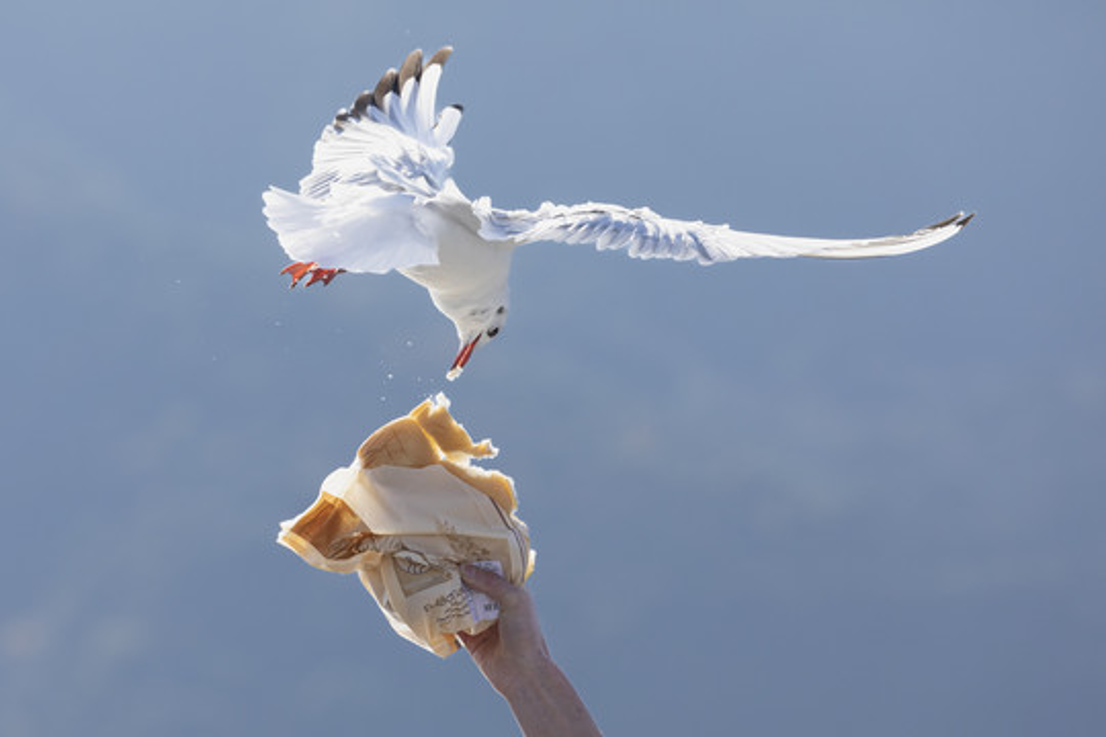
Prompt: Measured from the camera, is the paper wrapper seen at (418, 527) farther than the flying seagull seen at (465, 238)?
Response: No.

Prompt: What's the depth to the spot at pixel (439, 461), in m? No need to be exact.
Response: 1.54 m.

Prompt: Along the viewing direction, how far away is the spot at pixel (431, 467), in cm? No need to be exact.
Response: 151 cm.

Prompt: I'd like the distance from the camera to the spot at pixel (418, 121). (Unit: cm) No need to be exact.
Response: 219 cm.

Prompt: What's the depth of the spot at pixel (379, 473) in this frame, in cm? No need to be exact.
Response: 150 cm.

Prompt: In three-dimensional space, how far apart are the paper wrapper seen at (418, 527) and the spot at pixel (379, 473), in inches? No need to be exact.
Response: 2 in.

